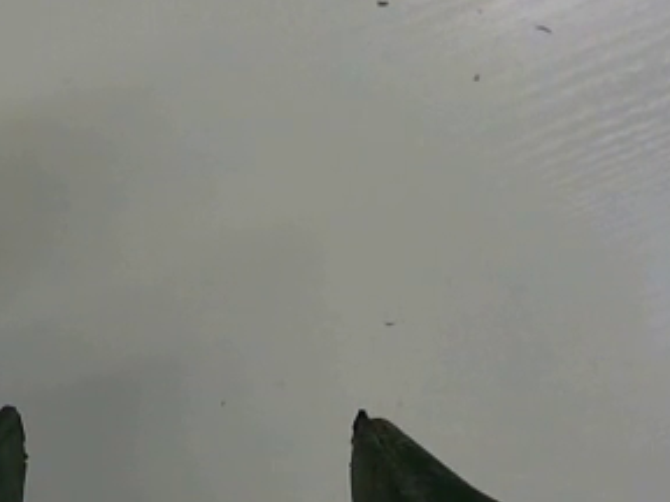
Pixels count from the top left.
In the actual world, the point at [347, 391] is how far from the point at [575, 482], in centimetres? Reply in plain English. The distance from the point at [347, 391] to the point at [575, 482] is 7.1 centimetres.
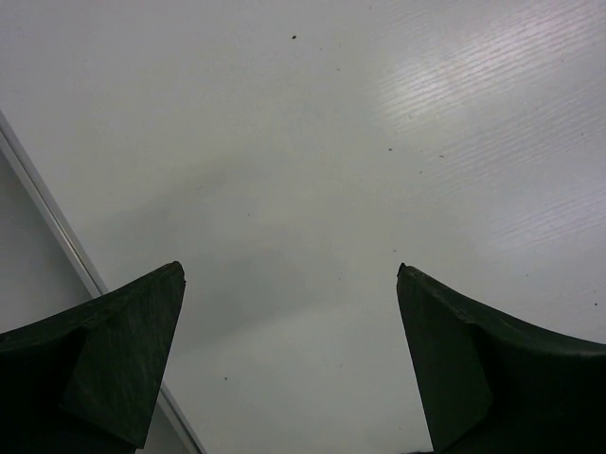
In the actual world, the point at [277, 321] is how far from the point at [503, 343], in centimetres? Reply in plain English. The distance from the point at [277, 321] to the point at [503, 343] is 28.1 centimetres.
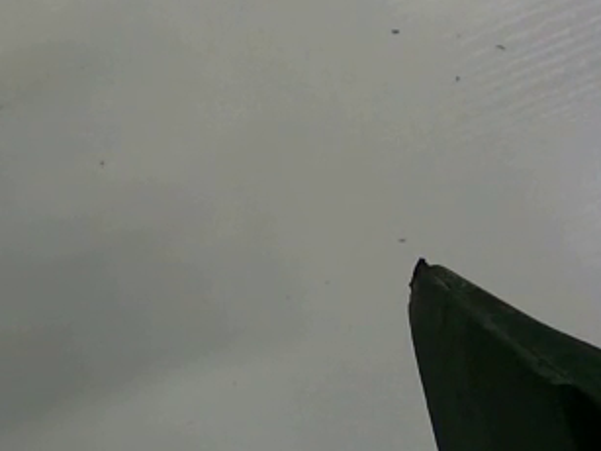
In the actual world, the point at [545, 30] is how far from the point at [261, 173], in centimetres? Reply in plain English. The distance from the point at [545, 30] to the point at [261, 173] is 12.2 centimetres.
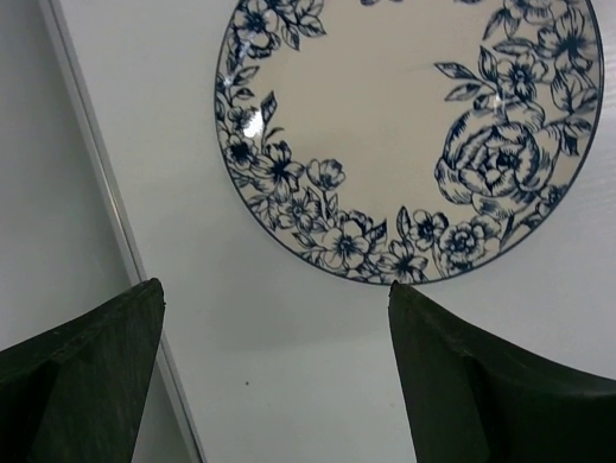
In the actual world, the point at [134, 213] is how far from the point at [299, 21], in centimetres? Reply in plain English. The distance from the point at [134, 213] to the point at [299, 21] is 18.7 centimetres.
